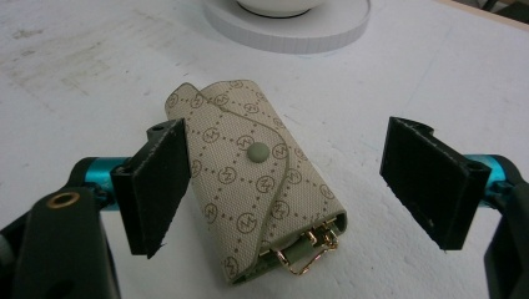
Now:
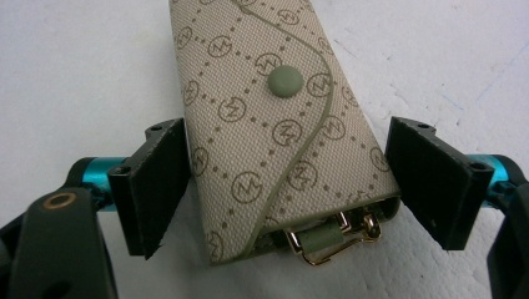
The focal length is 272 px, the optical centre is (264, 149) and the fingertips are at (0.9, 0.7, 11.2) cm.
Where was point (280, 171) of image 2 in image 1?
[266, 209]
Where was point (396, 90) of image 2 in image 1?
[332, 144]
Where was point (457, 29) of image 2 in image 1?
[364, 97]
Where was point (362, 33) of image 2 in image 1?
[302, 107]
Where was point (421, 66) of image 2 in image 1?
[345, 125]
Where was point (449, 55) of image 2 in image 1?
[363, 115]
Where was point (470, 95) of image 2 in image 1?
[381, 140]
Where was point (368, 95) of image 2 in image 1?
[314, 150]
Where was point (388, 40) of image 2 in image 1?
[321, 110]
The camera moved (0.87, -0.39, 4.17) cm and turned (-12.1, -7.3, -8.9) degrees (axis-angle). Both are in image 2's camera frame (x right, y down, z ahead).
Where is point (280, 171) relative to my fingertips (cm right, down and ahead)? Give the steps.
Same point in image 1: (266, 209)
Lens distortion: small
Without the rotation = (266, 209) rotated by (12.1, 7.3, 8.9) degrees = (296, 153)
Shift in y = 153 - 171 = -18 px
Pixels from centre = 153 - 149 = 4 px
Depth = (focal length · move down - pixels from centre · move ahead) / shift = (272 · (-0.39) - 4 · 4.17) / (-18) = (-106.08 - 16.68) / (-18) = -122.76 / (-18) = 6.8 cm
Right of the camera = (x - centre x) · depth / focal length = (280 - 264) · 6.8 / 272 = 0.4 cm
Down from the camera = (y - centre y) · depth / focal length = (171 - 149) · 6.8 / 272 = 0.5 cm
From the fingertips = (right, down, depth) - fingertips = (0.4, 0.5, 6.8) - (0.9, 0.7, 11.2) = (-0.5, -0.2, -4.4) cm
Would closing now pinch that exact spot? maybe
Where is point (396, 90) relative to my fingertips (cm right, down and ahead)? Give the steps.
Same point in image 1: (332, 144)
Lens distortion: small
Without the rotation = (332, 144) rotated by (12.1, 7.3, 8.9) degrees = (377, 98)
Shift in x = 377 - 396 = -19 px
Pixels from centre = 377 - 264 = 113 px
Depth = (focal length · move right - pixels from centre · move ahead) / shift = (272 · 0.87 - 113 · 4.17) / (-19) = (236.64 - 471.21) / (-19) = -234.57 / (-19) = 12.3 cm
Right of the camera = (x - centre x) · depth / focal length = (396 - 264) · 12.3 / 272 = 6.0 cm
Down from the camera = (y - centre y) · depth / focal length = (90 - 149) · 12.3 / 272 = -2.7 cm
From the fingertips = (right, down, depth) - fingertips = (6.0, -2.7, 12.3) - (0.9, 0.7, 11.2) = (5.1, -3.4, 1.1) cm
Would closing now pinch that exact spot? no
